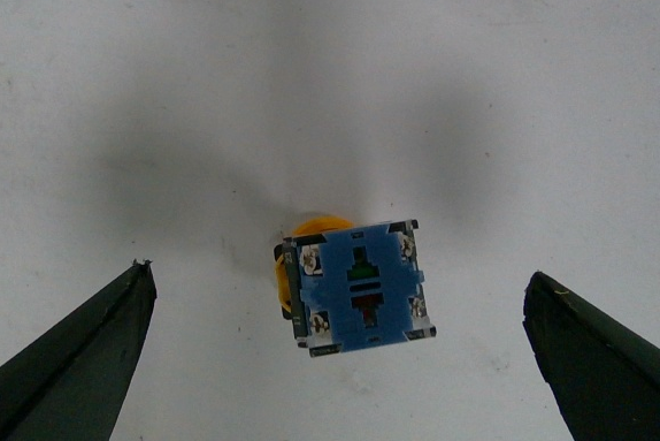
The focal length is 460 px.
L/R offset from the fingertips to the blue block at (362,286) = Right: 0.9 cm
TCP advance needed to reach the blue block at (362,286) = 0.9 cm
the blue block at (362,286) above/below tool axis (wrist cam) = Down: 1.4 cm
